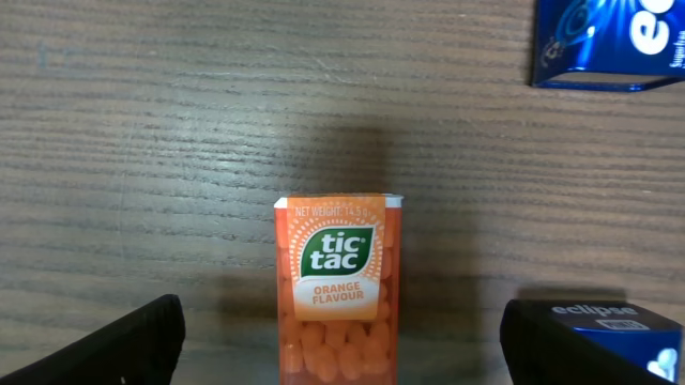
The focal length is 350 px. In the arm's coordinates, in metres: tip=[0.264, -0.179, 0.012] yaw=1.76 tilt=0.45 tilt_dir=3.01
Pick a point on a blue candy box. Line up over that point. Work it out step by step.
Blue candy box: pixel (610, 322)
Where the gripper would land: (334, 314)
Error right in the image ≈ 0.083 m
Error up in the image ≈ -0.002 m
Image right, in the arm's axes = (cos(yaw), sin(yaw)) = (cos(1.76), sin(1.76)) = (-0.188, 0.982)
Image up, in the arm's axes = (-sin(yaw), cos(yaw)) = (-0.982, -0.188)
Move = error right * image right + error up * image up = 0.083 * (-0.188, 0.982) + (-0.002) * (-0.982, -0.188) = (-0.014, 0.082) m
Goal = tip + move = (0.264, -0.179) + (-0.014, 0.082) = (0.250, -0.097) m
Distance to move = sqrt((-0.014)^2 + 0.082^2) = 0.083 m
Already lined up (within 0.02 m)? 0.083 >= 0.02, so no
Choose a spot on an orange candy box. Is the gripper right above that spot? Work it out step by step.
Orange candy box: pixel (340, 294)
Where the gripper would land: (334, 314)
Error right in the image ≈ 0.002 m
Error up in the image ≈ 0.006 m
Image right, in the arm's axes = (cos(yaw), sin(yaw)) = (cos(1.76), sin(1.76)) = (-0.188, 0.982)
Image up, in the arm's axes = (-sin(yaw), cos(yaw)) = (-0.982, -0.188)
Move = error right * image right + error up * image up = 0.002 * (-0.188, 0.982) + 0.006 * (-0.982, -0.188) = (-0.006, 0.001) m
Goal = tip + move = (0.264, -0.179) + (-0.006, 0.001) = (0.258, -0.178) m
Distance to move = sqrt((-0.006)^2 + 0.001^2) = 0.006 m
Lined up (within 0.02 m)? 0.006 < 0.02, so yes
